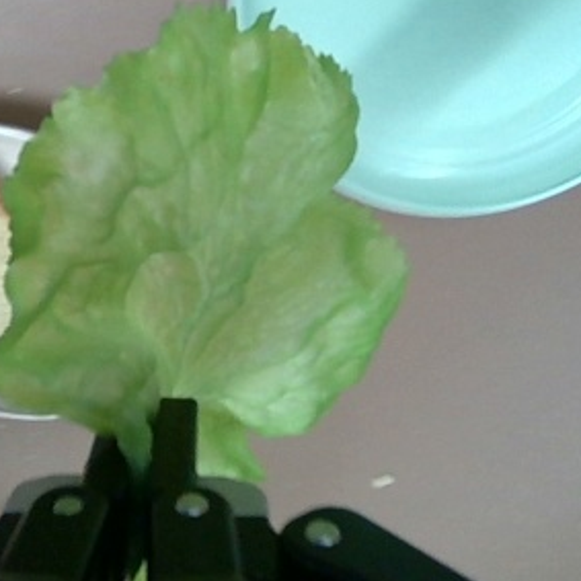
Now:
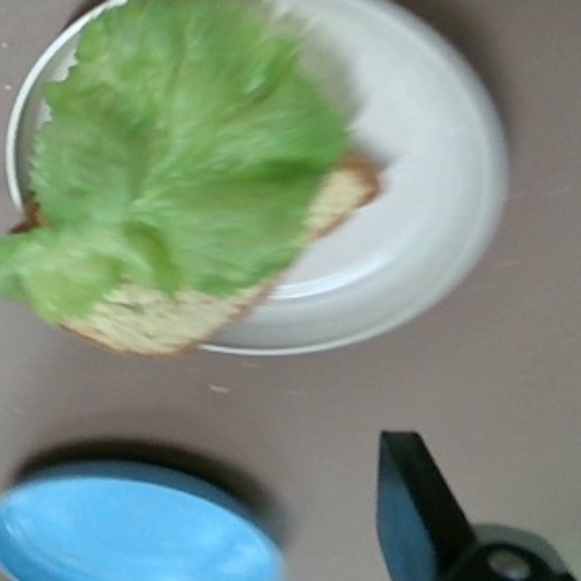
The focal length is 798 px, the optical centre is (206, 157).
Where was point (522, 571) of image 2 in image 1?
on the gripper
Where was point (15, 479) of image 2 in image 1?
out of view
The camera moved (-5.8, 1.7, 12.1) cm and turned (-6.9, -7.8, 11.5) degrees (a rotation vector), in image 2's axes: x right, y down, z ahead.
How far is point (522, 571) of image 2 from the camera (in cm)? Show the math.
Match in image 1: it moves with the camera, so can't triangulate
Depth by eye ~ 10.1 cm
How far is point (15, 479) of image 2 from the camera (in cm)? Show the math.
Match in image 1: out of view, so can't triangulate
Depth by eye ~ 54.0 cm
